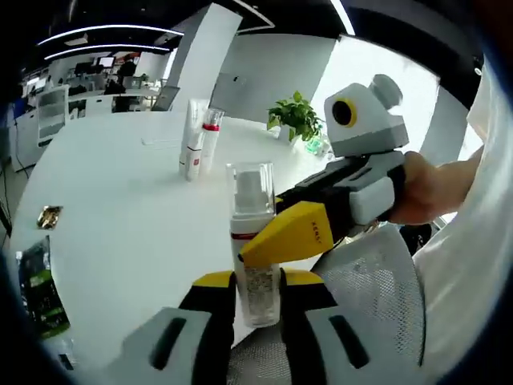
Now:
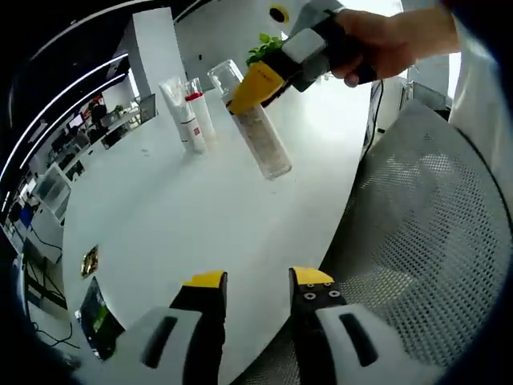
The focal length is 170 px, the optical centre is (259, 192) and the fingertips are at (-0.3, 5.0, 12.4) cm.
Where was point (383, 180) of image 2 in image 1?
[337, 275]
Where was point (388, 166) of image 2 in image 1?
[346, 266]
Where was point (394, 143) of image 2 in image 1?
[361, 249]
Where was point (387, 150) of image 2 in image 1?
[352, 253]
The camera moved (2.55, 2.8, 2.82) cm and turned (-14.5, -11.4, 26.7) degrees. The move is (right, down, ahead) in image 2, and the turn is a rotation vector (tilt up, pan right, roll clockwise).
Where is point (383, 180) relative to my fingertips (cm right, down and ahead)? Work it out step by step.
Match in image 1: (337, 275)
Lens distortion: too large to triangulate
Depth by eye ≈ 18.8 cm
Right of the camera ≈ 17.2 cm
Down from the camera ≈ -1.7 cm
Offset = (right, down, depth) − fingertips = (17.2, -1.7, 18.8) − (-0.3, 5.0, 12.4) = (17.5, -6.7, 6.4) cm
Between the fingers? no
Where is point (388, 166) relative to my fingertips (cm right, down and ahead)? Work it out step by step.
Match in image 1: (346, 266)
Lens distortion: too large to triangulate
Depth by eye ≈ 18.9 cm
Right of the camera ≈ 18.5 cm
Down from the camera ≈ -3.8 cm
Offset = (right, down, depth) − fingertips = (18.5, -3.8, 18.9) − (-0.3, 5.0, 12.4) = (18.8, -8.8, 6.5) cm
Between the fingers? no
